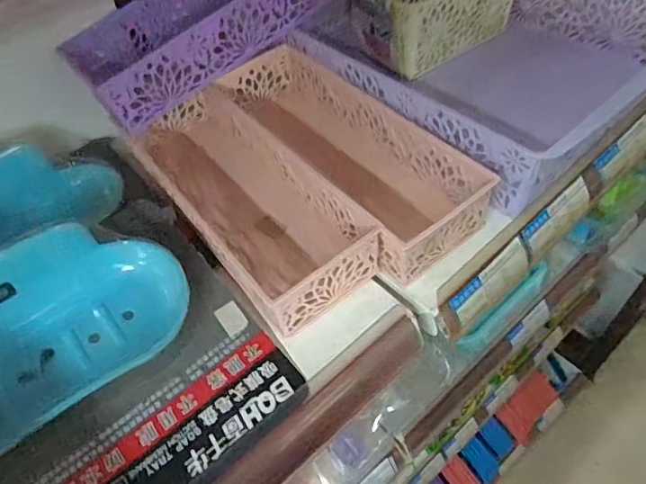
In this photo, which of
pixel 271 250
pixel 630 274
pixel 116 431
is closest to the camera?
pixel 116 431

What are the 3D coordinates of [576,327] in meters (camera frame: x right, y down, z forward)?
(0.593, 0.201, 1.190)

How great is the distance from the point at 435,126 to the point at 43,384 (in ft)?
1.070

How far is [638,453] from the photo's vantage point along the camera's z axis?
1270 mm

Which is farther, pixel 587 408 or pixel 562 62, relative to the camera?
pixel 587 408

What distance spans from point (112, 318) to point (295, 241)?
0.139m

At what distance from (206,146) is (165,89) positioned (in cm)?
7.0

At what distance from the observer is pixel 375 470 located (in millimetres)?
563

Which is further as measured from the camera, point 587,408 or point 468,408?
point 587,408

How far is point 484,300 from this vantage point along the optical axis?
0.364m

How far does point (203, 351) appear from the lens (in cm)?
33.7

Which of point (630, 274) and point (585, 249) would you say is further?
point (630, 274)

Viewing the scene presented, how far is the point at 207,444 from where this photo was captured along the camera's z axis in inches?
11.92

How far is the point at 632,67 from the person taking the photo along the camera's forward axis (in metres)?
0.476

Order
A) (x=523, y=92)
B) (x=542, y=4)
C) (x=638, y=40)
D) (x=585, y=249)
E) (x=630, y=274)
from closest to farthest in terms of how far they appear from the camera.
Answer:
(x=638, y=40), (x=542, y=4), (x=523, y=92), (x=585, y=249), (x=630, y=274)

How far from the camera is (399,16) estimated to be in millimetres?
450

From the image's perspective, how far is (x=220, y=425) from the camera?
0.308m

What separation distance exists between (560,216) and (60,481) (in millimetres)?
383

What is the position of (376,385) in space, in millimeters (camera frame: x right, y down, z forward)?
(39, 105, 370)

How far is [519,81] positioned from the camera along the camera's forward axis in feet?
1.829

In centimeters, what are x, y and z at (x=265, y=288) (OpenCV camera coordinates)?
(-4.1, 3.3, 36.6)

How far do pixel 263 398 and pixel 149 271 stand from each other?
0.385 feet

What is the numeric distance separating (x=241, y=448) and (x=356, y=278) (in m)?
0.131
